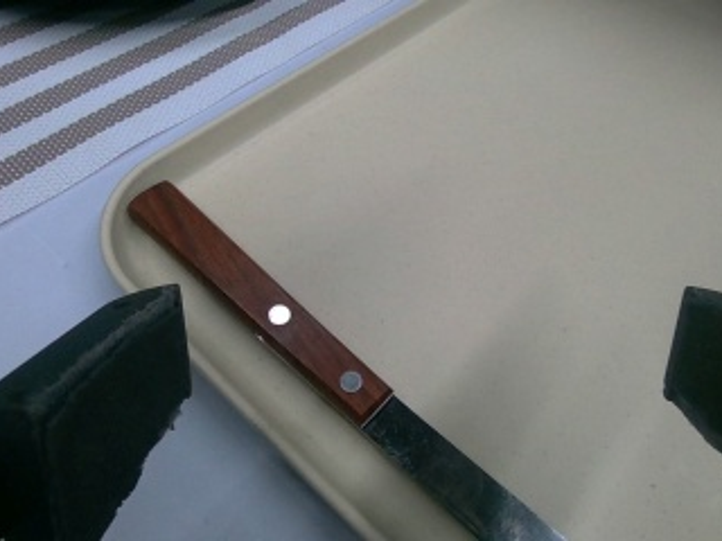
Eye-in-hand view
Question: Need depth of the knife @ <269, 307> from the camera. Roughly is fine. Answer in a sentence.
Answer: The knife @ <269, 307> is at a depth of 14cm.

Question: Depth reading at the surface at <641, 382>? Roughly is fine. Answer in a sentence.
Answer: The camera sees the surface at <641, 382> at a depth of 15cm.

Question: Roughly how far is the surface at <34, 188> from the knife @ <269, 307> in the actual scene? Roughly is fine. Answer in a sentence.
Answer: Going straight from the surface at <34, 188> to the knife @ <269, 307> covers 10cm.

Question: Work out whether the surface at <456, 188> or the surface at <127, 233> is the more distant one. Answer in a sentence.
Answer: Seen from the camera, of the surface at <456, 188> and the surface at <127, 233> the further one is the surface at <456, 188>.

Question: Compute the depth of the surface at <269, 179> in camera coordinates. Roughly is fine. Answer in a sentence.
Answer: The camera is separated from the surface at <269, 179> by 18cm.

